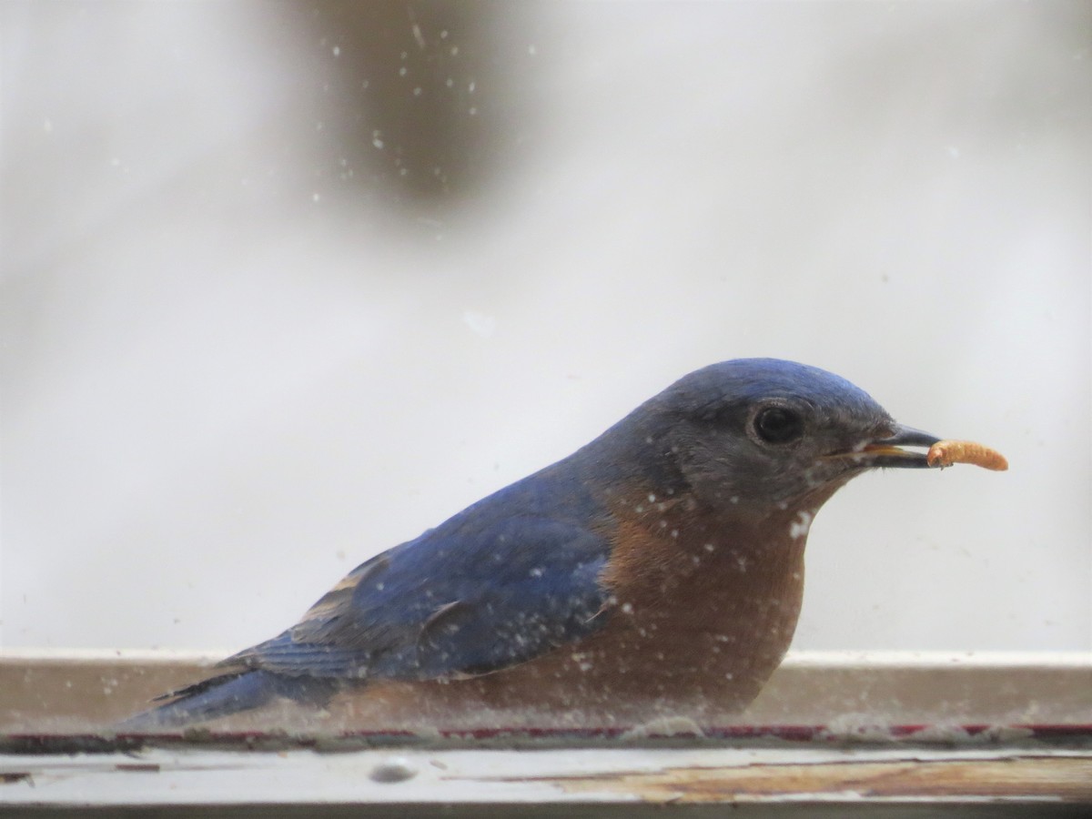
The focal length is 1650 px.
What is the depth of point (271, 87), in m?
0.323
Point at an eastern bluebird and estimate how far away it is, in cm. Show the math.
Location: (589, 568)
Edges: (124, 725), (935, 437)
Size in pixels = √((935 - 124)² + (725 - 437)²) = 861 px
Physical size ≈ 15.2 cm
Distance = focal length · physical size / size in pixels = 1650 · 15.2 / 861 = 29.1 cm
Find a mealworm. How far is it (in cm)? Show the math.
Location: (965, 455)
Edges: (928, 451), (1008, 462)
Size in pixels = √((1008 - 928)² + (462 - 451)²) = 81 px
Physical size ≈ 1.4 cm
Distance = focal length · physical size / size in pixels = 1650 · 1.4 / 81 = 28.5 cm
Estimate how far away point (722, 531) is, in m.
0.293
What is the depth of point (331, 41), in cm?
30.5
